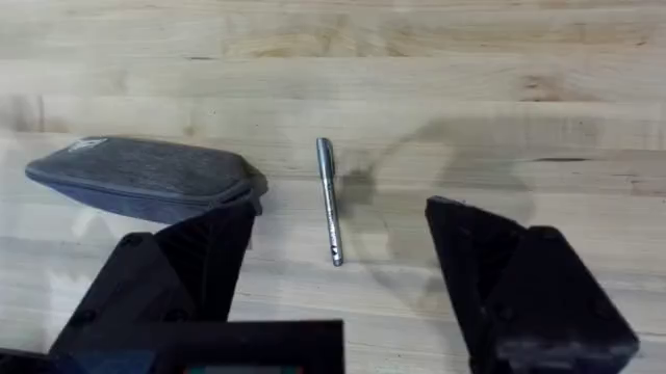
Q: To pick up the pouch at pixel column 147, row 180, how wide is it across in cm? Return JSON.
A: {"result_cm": 8.5}
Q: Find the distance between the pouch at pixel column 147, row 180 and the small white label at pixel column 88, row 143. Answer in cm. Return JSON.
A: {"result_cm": 11.3}
